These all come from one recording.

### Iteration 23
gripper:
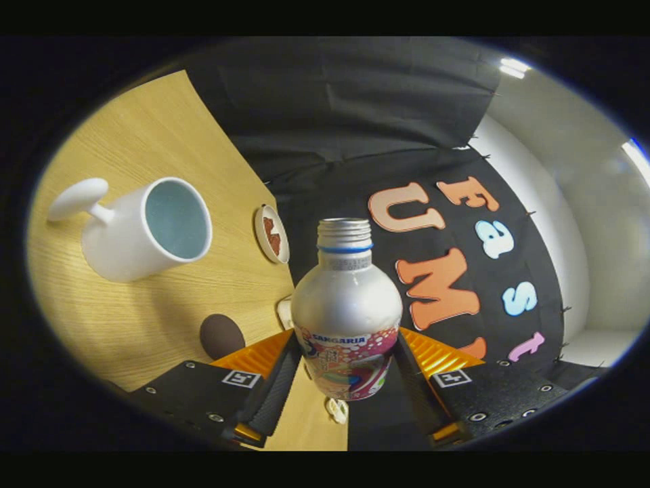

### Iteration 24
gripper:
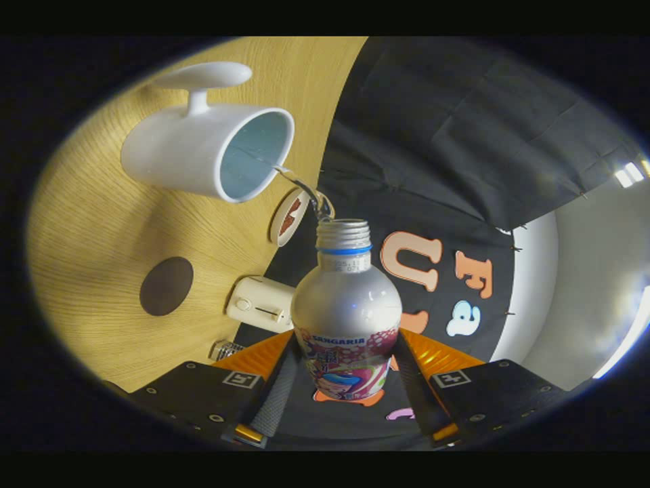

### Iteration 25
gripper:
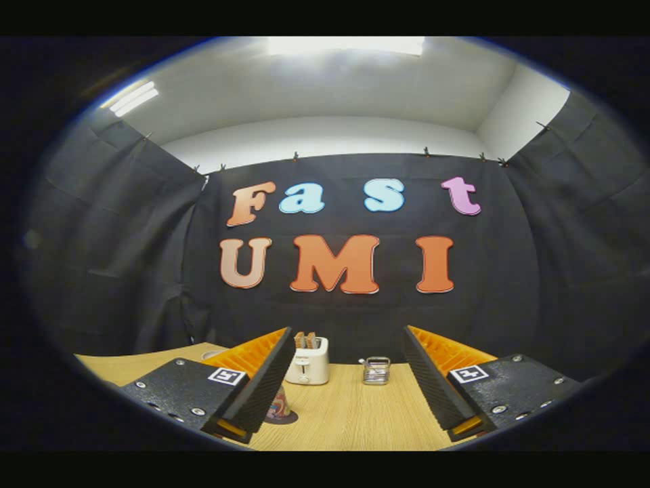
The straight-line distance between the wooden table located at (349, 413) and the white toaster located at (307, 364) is 22.5 cm.
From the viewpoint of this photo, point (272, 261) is 103.9 cm away.
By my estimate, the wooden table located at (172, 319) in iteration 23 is 18.6 cm from the camera.
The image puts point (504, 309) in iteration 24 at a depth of 89.0 cm.
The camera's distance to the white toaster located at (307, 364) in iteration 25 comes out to 58.3 cm.
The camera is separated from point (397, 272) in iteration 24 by 91.7 cm.
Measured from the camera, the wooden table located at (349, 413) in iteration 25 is 40.4 cm away.
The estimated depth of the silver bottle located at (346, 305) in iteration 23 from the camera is 10.2 cm.
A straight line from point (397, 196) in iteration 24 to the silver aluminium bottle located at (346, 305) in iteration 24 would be 98.6 cm long.
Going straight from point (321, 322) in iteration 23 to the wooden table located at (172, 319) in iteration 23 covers 19.2 cm.
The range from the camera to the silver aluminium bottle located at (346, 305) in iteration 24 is 10.1 cm.
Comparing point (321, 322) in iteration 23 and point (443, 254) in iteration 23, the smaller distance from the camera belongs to point (321, 322) in iteration 23.
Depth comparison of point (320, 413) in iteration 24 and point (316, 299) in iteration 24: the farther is point (320, 413) in iteration 24.
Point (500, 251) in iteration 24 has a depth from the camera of 96.4 cm.
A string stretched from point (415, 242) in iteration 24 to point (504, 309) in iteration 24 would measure 72.9 cm.
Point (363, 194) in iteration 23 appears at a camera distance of 99.6 cm.
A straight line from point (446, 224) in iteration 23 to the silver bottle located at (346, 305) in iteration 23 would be 95.4 cm long.
